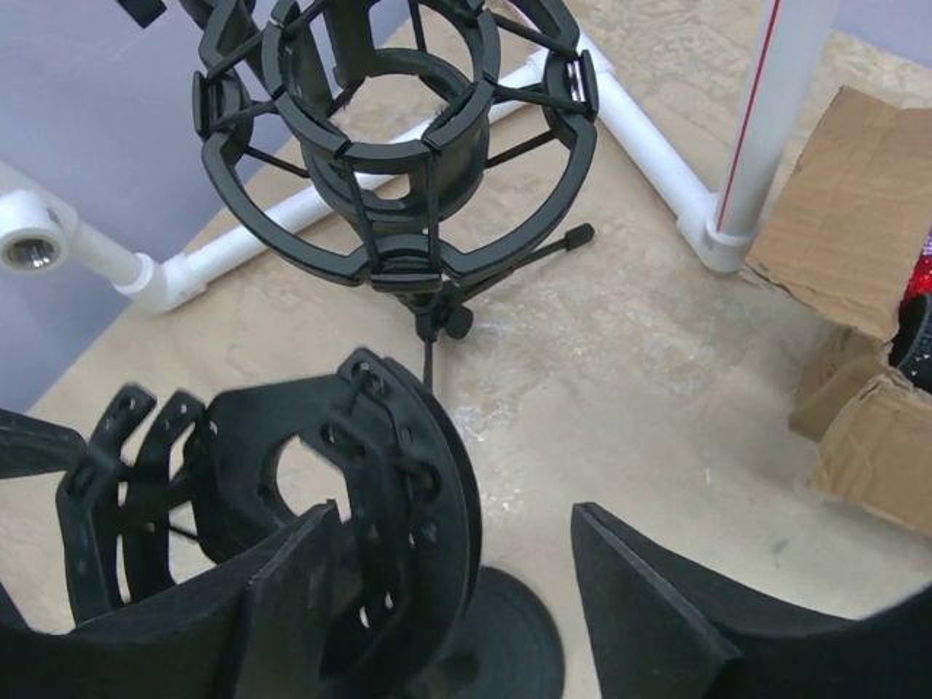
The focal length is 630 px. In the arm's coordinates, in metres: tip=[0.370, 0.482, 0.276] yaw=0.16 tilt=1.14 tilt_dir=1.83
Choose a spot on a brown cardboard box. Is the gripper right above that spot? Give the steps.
Brown cardboard box: at (923, 462)
Where the gripper would land: (455, 512)
Offset right in the image: about 0.163 m
Offset up in the image: about 0.033 m
Image right, in the arm's axes = (cos(yaw), sin(yaw)) = (cos(0.16), sin(0.16)) = (0.987, 0.159)
Image up, in the arm's axes = (-sin(yaw), cos(yaw)) = (-0.159, 0.987)
Move = offset right * image right + offset up * image up = 0.163 * (0.987, 0.159) + 0.033 * (-0.159, 0.987) = (0.156, 0.058) m
Goal = tip + move = (0.370, 0.482) + (0.156, 0.058) = (0.526, 0.540) m
Length of the move = sqrt(0.156^2 + 0.058^2) = 0.166 m
Lined up (within 0.02 m)? 0.166 >= 0.02, so no
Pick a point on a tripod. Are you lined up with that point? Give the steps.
Tripod: at (439, 309)
Where the gripper would land: (455, 512)
Offset right in the image: about -0.058 m
Offset up in the image: about 0.162 m
Image right, in the arm's axes = (cos(yaw), sin(yaw)) = (cos(0.16), sin(0.16)) = (0.987, 0.159)
Image up, in the arm's axes = (-sin(yaw), cos(yaw)) = (-0.159, 0.987)
Move = offset right * image right + offset up * image up = -0.058 * (0.987, 0.159) + 0.162 * (-0.159, 0.987) = (-0.083, 0.151) m
Goal = tip + move = (0.370, 0.482) + (-0.083, 0.151) = (0.287, 0.633) m
Length of the move = sqrt((-0.083)^2 + 0.151^2) = 0.172 m
Lined up (within 0.02 m)? 0.172 >= 0.02, so no
